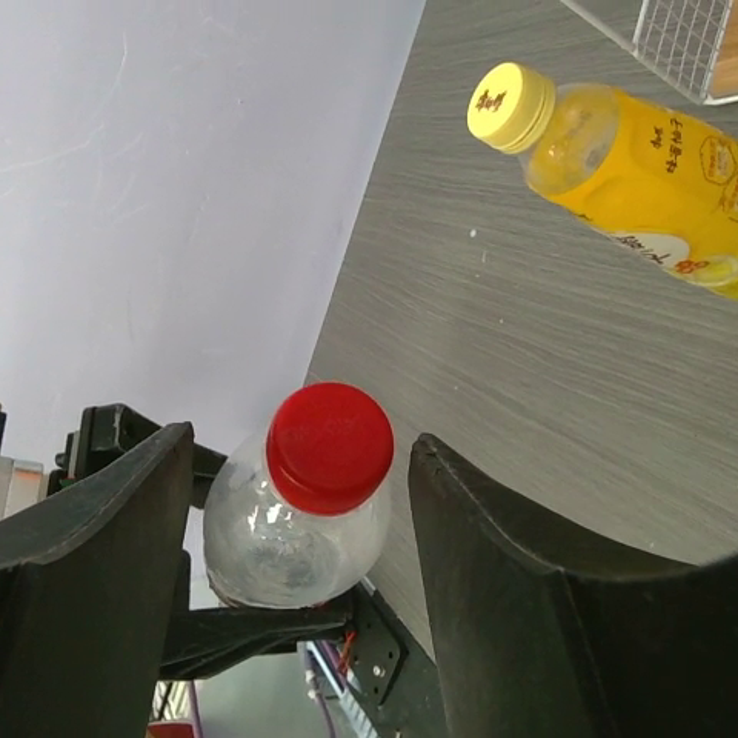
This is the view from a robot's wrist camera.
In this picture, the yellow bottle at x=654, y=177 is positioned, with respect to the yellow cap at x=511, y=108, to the right.
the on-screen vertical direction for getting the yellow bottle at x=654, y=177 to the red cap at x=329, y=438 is down
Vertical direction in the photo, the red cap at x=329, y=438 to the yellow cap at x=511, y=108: up.
